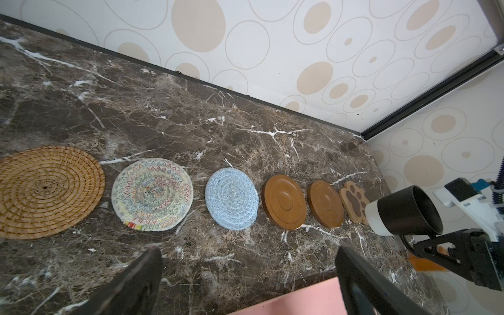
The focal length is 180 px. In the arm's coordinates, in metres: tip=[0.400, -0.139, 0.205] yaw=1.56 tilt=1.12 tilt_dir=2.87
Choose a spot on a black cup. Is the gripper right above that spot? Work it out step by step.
Black cup: at (403, 215)
Where the gripper would land: (178, 276)
Error right in the image ≈ 0.376 m
Error up in the image ≈ 0.091 m
Image right, in the arm's axes = (cos(yaw), sin(yaw)) = (cos(1.56), sin(1.56)) = (0.011, 1.000)
Image up, in the arm's axes = (-sin(yaw), cos(yaw)) = (-1.000, 0.011)
Move = error right × image right + error up × image up = 0.376 × (0.011, 1.000) + 0.091 × (-1.000, 0.011) = (-0.087, 0.377) m
Target = tip + move = (0.400, -0.139) + (-0.087, 0.377) = (0.313, 0.238) m
Length of the move = √((-0.087)² + 0.377²) = 0.387 m
Lined up (within 0.02 m)? 0.387 ≥ 0.02, so no
